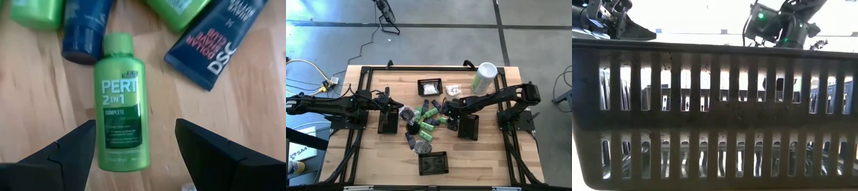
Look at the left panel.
The dark blue tube located at (84, 29) — how much sideways and how much up or down to line up? (in centimeters) Round it. Answer in JSON. Positive means right and up. Answer: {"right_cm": -4, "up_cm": 6}
how far left right up down to get on the black tube located at (217, 39)
(in centimeters) Round it. Answer in JSON. Count right and up as positive. Answer: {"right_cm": 6, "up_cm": 5}
Gripper needs to go left or right to reach the green bottle located at (121, 100)? Answer in JSON. Answer: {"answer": "left"}
